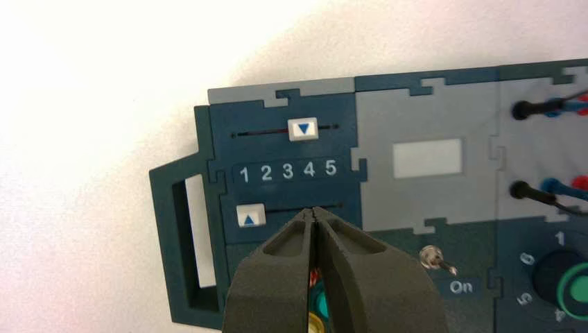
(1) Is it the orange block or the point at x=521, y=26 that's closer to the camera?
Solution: No orange block in view, so I can't say.
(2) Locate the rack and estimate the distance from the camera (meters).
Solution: I don't see the rack anywhere in the frame.
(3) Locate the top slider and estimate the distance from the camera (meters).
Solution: x=304, y=130, 0.197 meters
